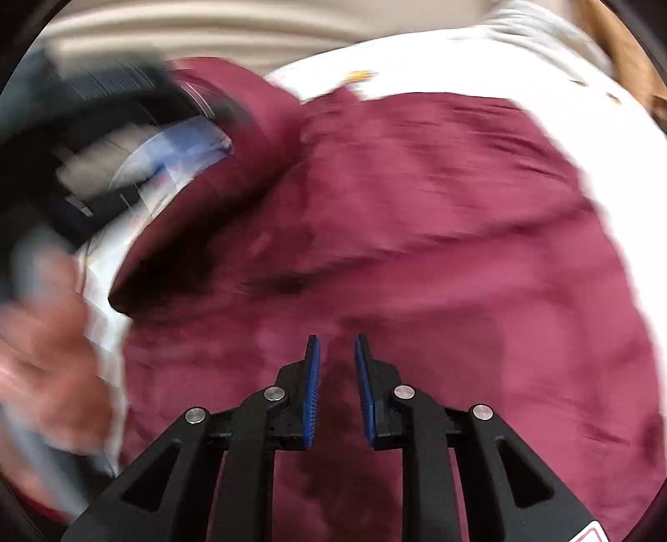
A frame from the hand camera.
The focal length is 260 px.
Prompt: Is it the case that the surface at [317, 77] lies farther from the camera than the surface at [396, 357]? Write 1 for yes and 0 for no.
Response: 1

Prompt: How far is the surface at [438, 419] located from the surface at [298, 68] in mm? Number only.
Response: 573

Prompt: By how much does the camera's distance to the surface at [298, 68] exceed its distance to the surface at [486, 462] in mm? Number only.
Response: 337

